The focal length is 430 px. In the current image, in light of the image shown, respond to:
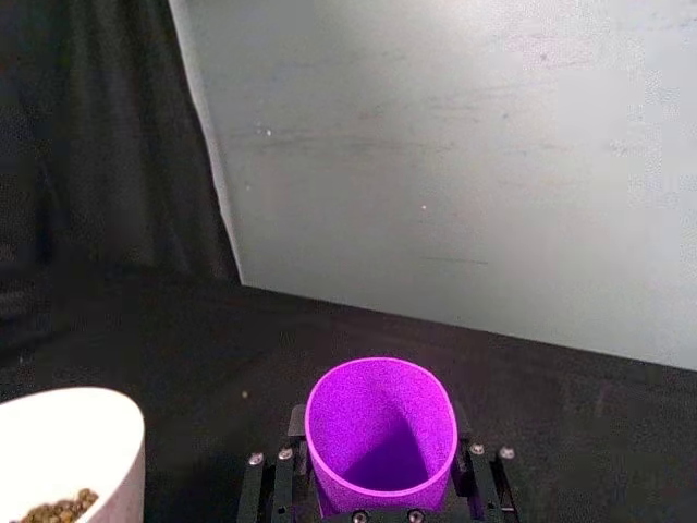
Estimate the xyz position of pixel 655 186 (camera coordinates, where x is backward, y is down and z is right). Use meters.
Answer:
(-0.548, -0.097, 0.396)

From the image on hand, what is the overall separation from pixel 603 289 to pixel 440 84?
1.272ft

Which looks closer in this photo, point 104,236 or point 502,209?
point 502,209

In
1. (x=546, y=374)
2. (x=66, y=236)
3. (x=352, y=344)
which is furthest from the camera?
(x=66, y=236)

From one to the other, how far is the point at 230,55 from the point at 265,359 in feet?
2.25

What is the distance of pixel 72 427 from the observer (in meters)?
0.24

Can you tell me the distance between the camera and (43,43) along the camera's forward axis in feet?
2.48

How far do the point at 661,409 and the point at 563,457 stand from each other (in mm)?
89

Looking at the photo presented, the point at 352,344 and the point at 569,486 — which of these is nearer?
the point at 569,486

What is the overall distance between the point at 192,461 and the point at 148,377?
136 mm

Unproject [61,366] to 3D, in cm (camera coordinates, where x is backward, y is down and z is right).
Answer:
(-43.2, 10.6, -29.1)

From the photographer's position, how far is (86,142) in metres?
0.82

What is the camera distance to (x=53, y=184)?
804mm

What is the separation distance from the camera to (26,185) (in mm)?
773

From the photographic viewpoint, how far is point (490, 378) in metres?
0.34

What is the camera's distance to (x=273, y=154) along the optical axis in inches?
34.11

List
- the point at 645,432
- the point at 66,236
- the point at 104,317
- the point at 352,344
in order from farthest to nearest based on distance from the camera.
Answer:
the point at 66,236 → the point at 104,317 → the point at 352,344 → the point at 645,432

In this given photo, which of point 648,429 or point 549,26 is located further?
point 549,26

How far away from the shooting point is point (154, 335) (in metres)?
0.47

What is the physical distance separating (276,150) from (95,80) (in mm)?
364

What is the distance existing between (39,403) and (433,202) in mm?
599

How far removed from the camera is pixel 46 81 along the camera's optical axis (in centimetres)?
76.9

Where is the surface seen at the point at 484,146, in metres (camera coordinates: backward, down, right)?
(-0.642, -0.174, 0.204)
